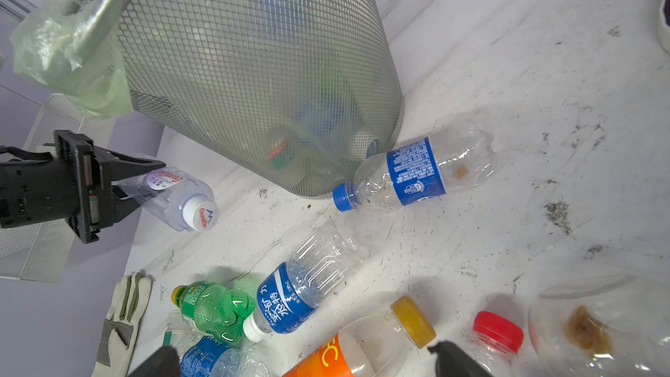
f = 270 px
To tow the blue-capped bottle at pixel (448,163) closer to the centre of the photo, which side of it should the rope be tied to, right or left? left
To get the blue-capped bottle at pixel (448,163) out of the picture by the shortest sideways route, do I slide it right or left? right
